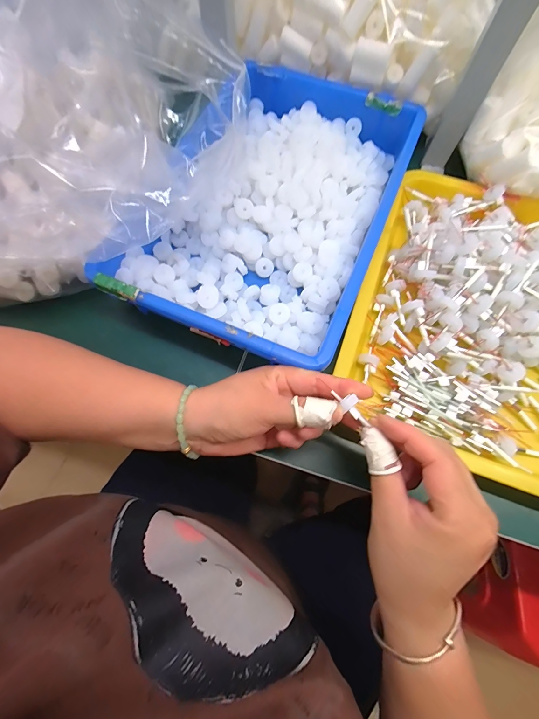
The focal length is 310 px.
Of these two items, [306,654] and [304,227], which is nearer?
[306,654]

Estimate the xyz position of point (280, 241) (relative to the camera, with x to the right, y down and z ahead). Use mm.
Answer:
(12, -131, 339)

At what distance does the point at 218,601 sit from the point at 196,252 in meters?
0.339

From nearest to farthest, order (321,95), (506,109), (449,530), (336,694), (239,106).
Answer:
(449,530)
(336,694)
(239,106)
(506,109)
(321,95)

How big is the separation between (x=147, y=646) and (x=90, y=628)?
0.042 metres

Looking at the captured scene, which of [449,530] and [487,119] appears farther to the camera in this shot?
[487,119]

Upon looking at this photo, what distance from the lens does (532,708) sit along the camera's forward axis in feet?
2.858

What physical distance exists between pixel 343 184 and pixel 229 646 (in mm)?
442

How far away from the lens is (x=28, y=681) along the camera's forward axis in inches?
5.73

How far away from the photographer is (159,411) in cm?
24.1

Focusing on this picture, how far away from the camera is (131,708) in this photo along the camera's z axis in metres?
0.166

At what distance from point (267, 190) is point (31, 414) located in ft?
1.042

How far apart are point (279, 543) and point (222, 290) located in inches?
17.92

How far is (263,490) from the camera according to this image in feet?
2.913

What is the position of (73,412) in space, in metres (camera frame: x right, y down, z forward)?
(-0.151, 0.041, 0.235)

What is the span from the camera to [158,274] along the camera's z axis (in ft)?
1.043

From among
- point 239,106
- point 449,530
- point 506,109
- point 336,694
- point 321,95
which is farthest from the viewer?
point 321,95

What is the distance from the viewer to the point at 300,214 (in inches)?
13.51

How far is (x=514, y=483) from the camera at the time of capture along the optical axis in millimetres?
258

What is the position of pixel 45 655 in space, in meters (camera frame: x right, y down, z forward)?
(-0.113, 0.150, 0.155)

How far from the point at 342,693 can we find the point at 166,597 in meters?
0.149

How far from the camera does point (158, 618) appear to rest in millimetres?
199

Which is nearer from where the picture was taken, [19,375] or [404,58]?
[19,375]
